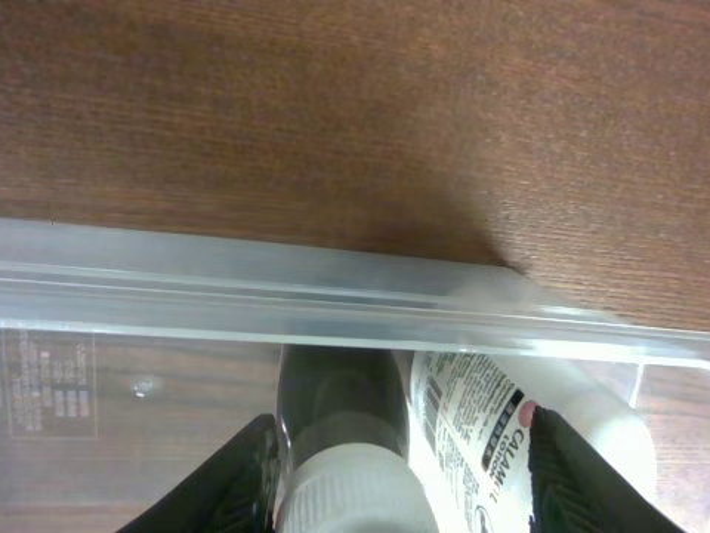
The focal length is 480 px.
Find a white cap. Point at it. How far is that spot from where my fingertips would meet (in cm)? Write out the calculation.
Where the fingertips would meet: at (385, 441), depth ≈ 9.5 cm
White cap: at (355, 489), depth ≈ 8.4 cm
Forward = object depth - fingertip depth = 8.4 - 9.5 = -1.1 cm
Right of the fingertips ≈ -0.5 cm
Down from the fingertips ≈ 0.4 cm
Total distance = √(forward² + right² + down²) = √((-1.1)² + (-0.5)² + 0.4²) = 1.3 cm
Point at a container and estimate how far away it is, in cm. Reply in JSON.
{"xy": [86, 296], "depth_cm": 8.0}
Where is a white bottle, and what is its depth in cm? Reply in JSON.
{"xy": [477, 393], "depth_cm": 13.5}
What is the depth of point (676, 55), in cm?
18.7
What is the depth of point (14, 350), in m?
0.17
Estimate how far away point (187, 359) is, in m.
0.18
